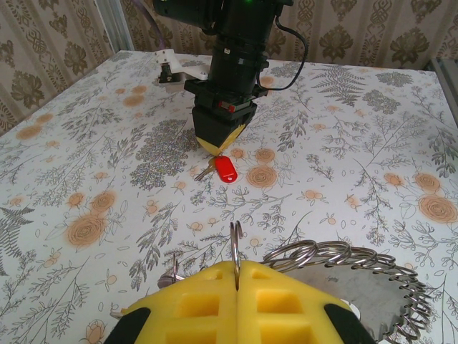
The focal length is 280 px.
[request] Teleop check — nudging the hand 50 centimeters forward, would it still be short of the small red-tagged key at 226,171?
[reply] no
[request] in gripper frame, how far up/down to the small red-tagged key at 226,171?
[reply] down 8.6 centimeters
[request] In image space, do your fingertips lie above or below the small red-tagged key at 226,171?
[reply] below
